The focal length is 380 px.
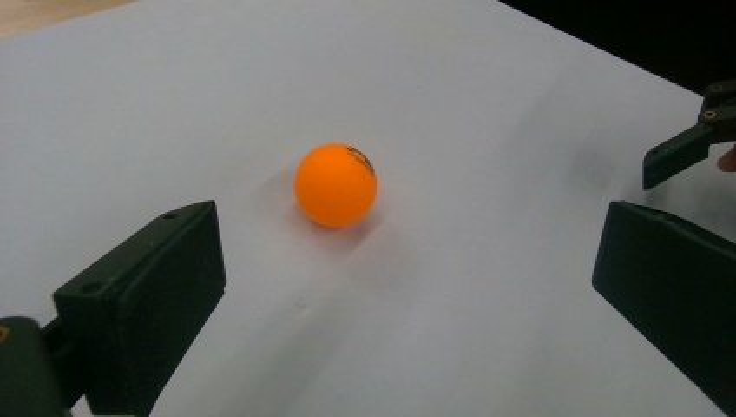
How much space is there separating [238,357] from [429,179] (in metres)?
0.141

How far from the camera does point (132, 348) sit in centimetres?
6.1

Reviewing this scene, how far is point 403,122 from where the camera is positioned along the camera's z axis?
255mm

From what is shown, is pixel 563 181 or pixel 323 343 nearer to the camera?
pixel 323 343

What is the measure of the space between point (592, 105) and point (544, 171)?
11.3 centimetres

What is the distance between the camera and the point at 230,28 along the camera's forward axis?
0.283m

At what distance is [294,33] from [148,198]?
0.589 feet

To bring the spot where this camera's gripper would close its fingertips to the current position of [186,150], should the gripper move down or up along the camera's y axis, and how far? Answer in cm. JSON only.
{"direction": "up", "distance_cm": 3.4}

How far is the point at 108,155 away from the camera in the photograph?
194mm

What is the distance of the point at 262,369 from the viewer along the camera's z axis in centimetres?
14.8

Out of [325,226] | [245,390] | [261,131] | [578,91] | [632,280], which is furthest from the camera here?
[578,91]

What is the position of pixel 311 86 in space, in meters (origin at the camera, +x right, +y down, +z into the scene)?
(-0.039, -0.085, 0.261)

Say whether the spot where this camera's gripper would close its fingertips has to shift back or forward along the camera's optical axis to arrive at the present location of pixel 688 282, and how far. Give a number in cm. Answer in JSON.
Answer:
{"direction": "back", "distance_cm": 4.0}

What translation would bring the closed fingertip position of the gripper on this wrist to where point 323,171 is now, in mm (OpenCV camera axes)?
(-30, -19, 59)

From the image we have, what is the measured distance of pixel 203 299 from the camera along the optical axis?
0.277 ft

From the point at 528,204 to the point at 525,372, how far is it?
0.104 meters

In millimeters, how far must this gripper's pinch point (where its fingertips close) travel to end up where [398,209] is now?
98

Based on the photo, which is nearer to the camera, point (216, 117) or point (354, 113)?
point (216, 117)

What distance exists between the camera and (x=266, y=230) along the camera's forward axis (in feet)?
0.609

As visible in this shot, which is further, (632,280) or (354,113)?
(354,113)

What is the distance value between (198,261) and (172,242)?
11 millimetres

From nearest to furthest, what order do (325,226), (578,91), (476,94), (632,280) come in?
(632,280) < (325,226) < (476,94) < (578,91)

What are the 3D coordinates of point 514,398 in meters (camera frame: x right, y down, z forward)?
(0.062, 0.081, 0.160)

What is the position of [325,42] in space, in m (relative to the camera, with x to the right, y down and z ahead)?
(-0.034, -0.131, 0.296)

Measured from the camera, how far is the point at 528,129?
0.278 meters

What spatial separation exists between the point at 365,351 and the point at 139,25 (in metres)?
0.271

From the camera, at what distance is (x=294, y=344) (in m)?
0.156
